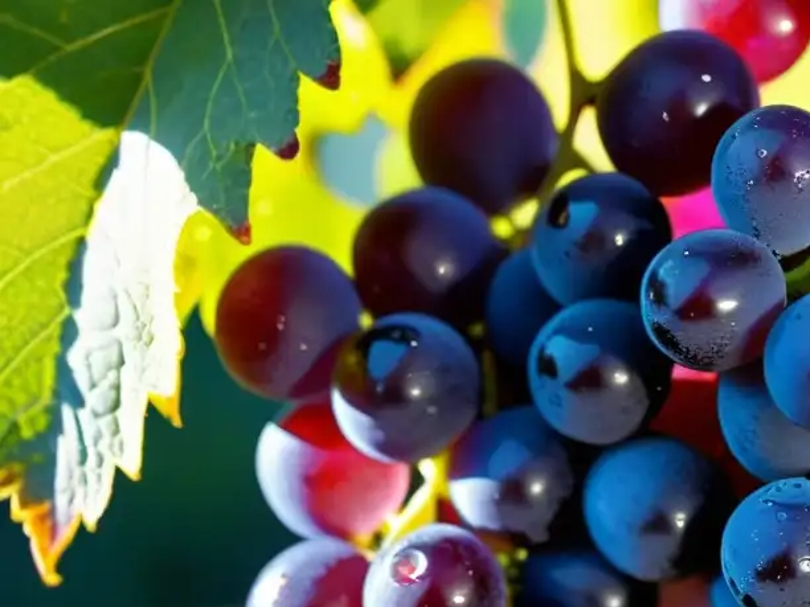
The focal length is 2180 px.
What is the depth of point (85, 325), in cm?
22.1
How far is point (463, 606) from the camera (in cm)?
22.4
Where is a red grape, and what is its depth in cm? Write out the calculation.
Pixel: (285, 322)
Edge pixels: (256, 393), (314, 250)
Apparent size = √((314 − 256)² + (393 − 250)²) = 154 px
True size ≈ 1.7 cm
Depth = focal length × true size ÷ apparent size = 2180 × 1.7 ÷ 154 = 24.1 cm
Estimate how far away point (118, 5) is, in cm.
21.8
